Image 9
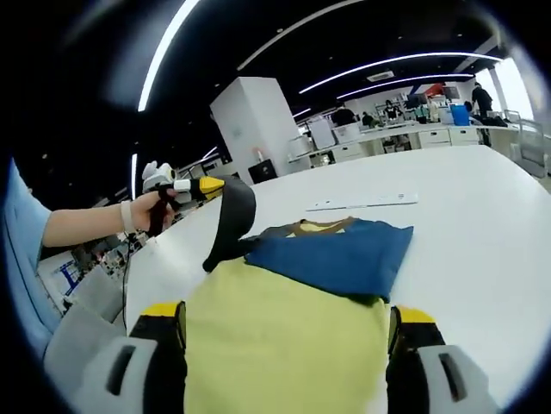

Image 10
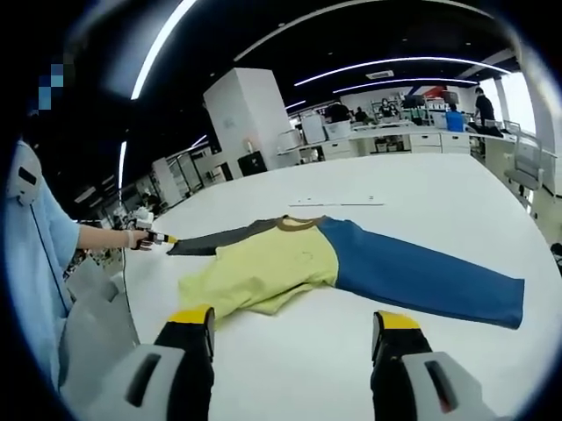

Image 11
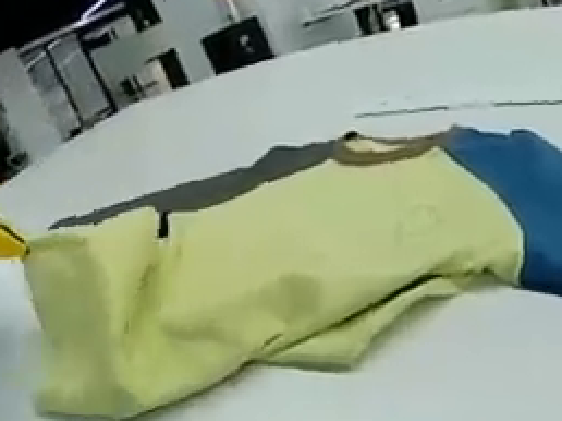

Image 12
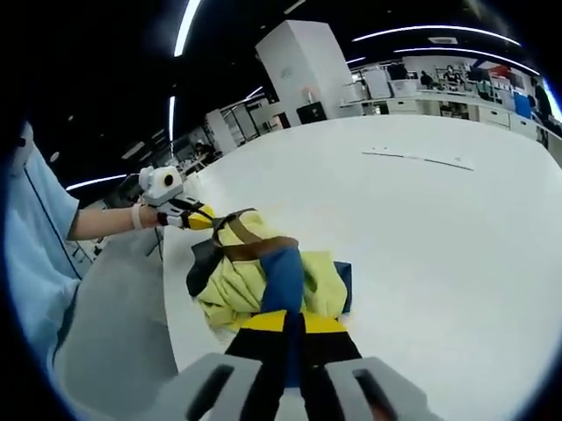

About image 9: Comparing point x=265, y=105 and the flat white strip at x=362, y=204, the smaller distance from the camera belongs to the flat white strip at x=362, y=204.
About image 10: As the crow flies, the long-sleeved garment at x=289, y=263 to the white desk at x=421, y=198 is 37.2 cm.
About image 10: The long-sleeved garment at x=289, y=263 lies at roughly 33.2 cm from the camera.
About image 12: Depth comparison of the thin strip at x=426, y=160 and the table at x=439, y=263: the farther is the thin strip.
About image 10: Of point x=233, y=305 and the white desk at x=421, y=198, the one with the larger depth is the white desk at x=421, y=198.
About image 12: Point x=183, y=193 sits 34.2 cm from the camera.
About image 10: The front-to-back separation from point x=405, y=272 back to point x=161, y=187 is 426.5 cm.
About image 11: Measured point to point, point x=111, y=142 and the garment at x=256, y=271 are 101.2 cm apart.
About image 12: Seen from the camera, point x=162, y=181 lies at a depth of 28.7 cm.
